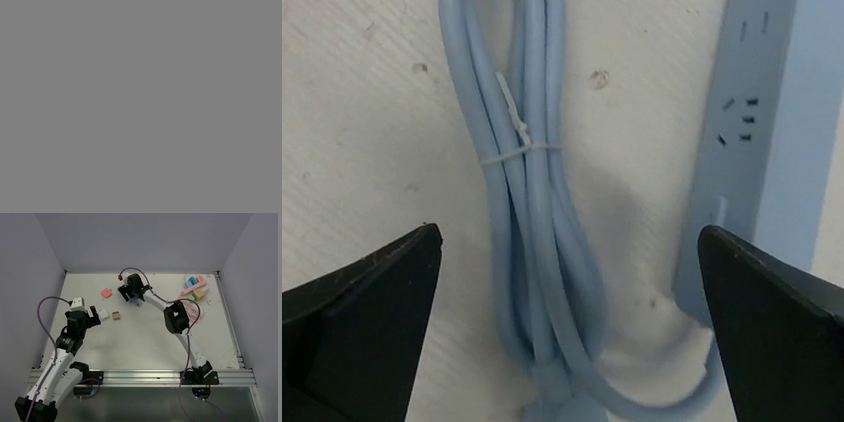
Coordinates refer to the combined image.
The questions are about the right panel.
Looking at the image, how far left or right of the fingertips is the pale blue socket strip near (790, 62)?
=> It's 2.7 inches to the right.
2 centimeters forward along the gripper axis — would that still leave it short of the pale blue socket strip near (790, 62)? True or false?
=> True
